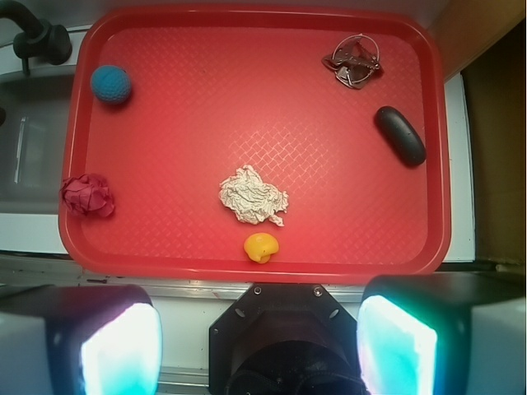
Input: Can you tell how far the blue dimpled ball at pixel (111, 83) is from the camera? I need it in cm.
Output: Approx. 27.7 centimetres.
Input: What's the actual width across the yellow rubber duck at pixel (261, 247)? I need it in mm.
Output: Approx. 31 millimetres.
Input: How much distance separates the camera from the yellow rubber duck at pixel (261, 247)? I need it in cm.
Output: Approx. 26.1 centimetres.
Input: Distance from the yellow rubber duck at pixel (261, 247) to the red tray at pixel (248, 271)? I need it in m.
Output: Approx. 0.034 metres.
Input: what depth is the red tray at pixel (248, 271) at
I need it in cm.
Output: Approx. 27.5 centimetres.
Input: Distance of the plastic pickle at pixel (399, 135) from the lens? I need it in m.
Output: Approx. 0.273 metres.
